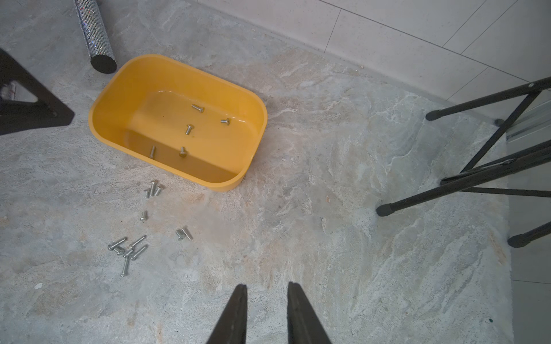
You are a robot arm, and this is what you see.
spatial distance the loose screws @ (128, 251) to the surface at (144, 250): 1 inch
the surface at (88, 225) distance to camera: 12 inches
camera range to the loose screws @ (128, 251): 11 inches
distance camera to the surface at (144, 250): 12 inches
